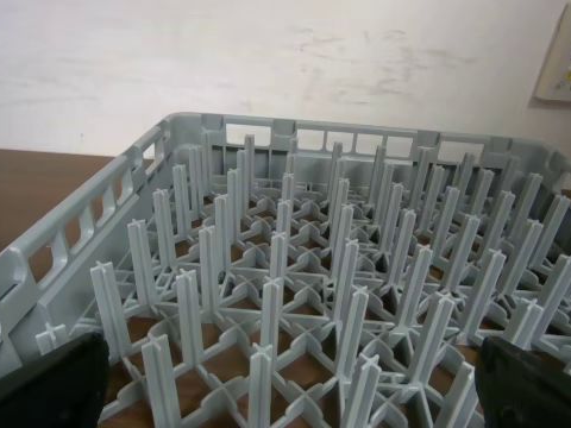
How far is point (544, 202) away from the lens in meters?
0.461

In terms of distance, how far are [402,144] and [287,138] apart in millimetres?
193

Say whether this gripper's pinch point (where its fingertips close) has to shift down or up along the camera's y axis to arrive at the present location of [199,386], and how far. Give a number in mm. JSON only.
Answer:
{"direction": "down", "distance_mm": 83}

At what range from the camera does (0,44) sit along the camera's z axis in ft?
1.835

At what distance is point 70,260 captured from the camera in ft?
0.964

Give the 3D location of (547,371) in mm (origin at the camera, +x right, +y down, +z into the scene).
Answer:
(49, 30, 72)

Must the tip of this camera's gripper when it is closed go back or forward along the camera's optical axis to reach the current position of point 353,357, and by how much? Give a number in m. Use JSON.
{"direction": "forward", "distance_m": 0.165}

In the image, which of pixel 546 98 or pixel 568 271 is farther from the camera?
pixel 546 98

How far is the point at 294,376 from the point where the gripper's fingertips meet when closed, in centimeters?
20.0

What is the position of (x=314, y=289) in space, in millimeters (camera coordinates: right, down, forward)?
(27, 69, 353)

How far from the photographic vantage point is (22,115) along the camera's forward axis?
608 mm

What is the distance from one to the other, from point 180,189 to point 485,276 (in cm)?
28.5

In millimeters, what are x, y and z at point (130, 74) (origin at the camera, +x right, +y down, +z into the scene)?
(-230, -207, 571)

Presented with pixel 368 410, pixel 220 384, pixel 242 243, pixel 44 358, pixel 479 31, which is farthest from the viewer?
pixel 479 31

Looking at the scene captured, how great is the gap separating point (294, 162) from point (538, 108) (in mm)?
379

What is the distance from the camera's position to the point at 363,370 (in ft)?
0.610

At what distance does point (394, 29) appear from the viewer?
52.1 centimetres

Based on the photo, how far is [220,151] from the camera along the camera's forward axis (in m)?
0.530

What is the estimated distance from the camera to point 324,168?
1.730 ft

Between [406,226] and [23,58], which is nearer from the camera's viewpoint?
[406,226]

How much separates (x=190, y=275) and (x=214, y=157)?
1.055ft

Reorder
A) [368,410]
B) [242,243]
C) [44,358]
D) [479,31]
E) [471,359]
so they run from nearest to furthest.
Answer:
[44,358] < [368,410] < [471,359] < [242,243] < [479,31]

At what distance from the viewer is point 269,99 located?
576 mm

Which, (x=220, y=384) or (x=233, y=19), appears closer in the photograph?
(x=220, y=384)

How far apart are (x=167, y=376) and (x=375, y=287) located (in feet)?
0.712

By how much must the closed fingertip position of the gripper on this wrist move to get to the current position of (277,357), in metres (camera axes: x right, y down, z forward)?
(-0.006, 0.068, 0.182)

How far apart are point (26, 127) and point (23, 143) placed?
0.029 meters
